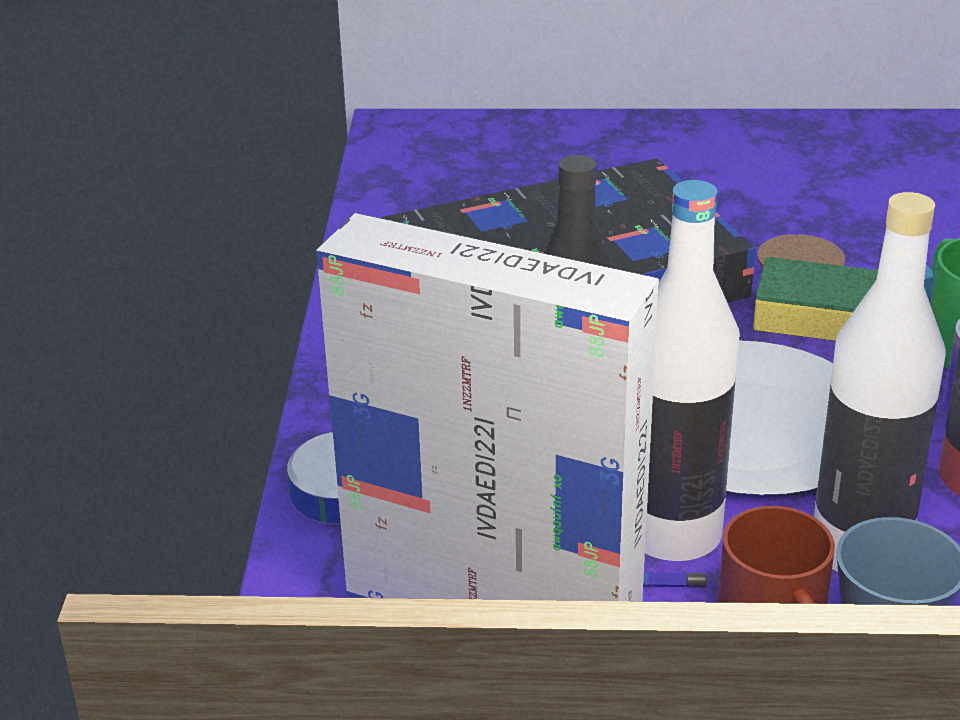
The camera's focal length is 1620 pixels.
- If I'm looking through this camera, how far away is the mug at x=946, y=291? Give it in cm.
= 142
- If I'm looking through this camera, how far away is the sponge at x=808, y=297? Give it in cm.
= 148
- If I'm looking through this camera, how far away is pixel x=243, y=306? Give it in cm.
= 281
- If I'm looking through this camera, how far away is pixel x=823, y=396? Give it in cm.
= 140
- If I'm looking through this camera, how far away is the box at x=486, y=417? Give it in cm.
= 105
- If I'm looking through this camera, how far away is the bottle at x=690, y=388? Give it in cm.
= 115
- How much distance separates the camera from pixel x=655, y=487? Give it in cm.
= 121
